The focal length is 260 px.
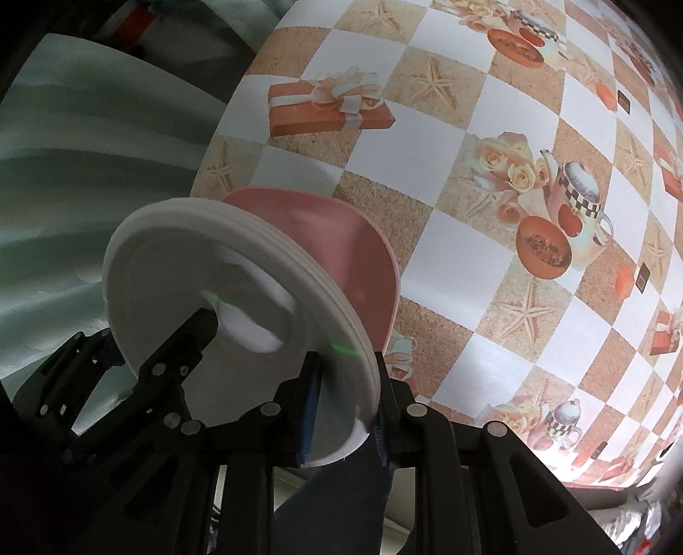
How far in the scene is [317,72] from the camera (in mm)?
153

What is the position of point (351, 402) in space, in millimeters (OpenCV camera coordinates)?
(3, 40, 88)

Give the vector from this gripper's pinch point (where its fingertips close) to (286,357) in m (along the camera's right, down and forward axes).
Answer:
(-0.031, -0.002, 0.003)

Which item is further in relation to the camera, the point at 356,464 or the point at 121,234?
the point at 356,464

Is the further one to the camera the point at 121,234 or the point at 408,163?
the point at 408,163

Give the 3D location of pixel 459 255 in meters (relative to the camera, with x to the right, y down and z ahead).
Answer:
(0.078, -0.024, 0.163)

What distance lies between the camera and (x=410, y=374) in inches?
7.38

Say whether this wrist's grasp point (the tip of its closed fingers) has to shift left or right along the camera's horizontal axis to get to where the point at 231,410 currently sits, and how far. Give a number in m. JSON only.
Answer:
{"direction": "left", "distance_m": 0.067}

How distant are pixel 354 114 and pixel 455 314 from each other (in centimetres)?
15.9

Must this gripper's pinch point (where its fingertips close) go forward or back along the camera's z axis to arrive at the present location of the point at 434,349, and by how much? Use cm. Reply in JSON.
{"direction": "forward", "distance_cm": 5.1}

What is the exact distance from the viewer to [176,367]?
97 millimetres

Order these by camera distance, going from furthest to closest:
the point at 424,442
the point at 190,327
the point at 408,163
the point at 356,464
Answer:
1. the point at 356,464
2. the point at 408,163
3. the point at 190,327
4. the point at 424,442

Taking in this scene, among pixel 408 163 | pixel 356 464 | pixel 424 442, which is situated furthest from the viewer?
pixel 356 464

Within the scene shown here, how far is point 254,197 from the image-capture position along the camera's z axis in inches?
5.64

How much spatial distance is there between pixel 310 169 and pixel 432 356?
161 millimetres

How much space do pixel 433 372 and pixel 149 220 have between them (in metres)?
0.194

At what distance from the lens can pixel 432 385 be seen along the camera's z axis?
185 millimetres

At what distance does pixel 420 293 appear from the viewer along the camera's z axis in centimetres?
17.4

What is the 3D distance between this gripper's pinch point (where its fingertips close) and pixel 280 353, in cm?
3.4

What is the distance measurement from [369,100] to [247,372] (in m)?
0.198

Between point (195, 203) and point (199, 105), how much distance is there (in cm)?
56.4

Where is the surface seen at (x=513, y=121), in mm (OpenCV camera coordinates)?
(124, -123, 131)

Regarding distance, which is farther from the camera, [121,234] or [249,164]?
[249,164]

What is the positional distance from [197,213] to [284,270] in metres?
0.029

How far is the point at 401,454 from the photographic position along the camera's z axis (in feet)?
0.209

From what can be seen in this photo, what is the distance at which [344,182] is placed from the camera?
0.558 feet

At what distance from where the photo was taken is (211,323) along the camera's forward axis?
12.6cm
